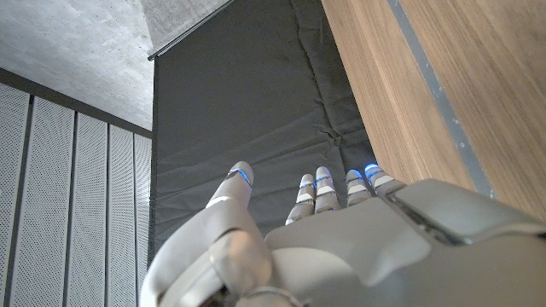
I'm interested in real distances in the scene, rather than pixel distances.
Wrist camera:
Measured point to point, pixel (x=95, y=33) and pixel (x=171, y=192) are 89 centimeters apart.
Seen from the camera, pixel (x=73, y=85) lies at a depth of 121 centimeters.
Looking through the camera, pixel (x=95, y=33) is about 97 centimeters away.
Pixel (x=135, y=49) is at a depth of 108 centimeters.
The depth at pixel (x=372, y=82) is 36 centimeters.
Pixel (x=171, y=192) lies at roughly 77 centimeters from the camera.
